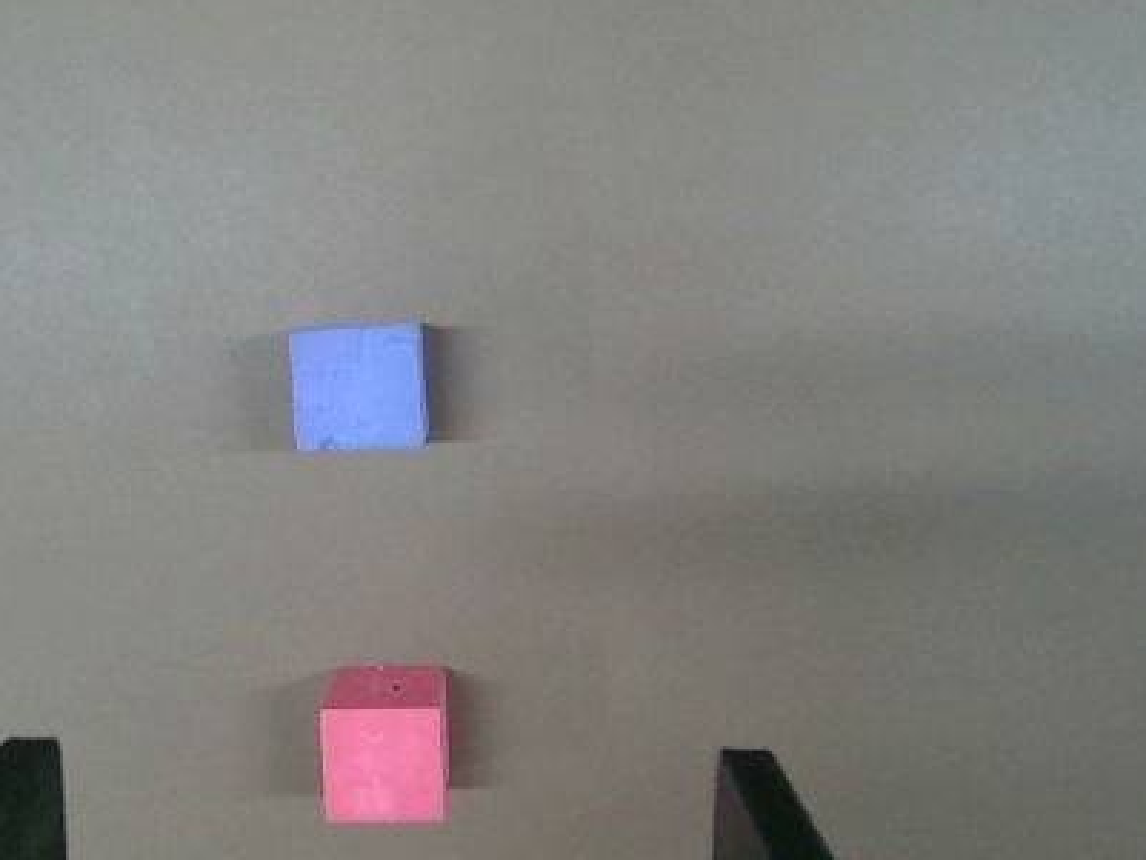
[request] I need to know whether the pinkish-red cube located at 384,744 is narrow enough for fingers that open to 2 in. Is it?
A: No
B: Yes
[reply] A
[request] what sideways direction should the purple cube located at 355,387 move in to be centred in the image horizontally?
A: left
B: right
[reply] B
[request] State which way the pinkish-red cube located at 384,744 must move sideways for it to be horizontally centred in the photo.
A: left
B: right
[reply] B
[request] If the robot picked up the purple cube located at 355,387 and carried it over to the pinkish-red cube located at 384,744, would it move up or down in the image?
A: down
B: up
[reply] A
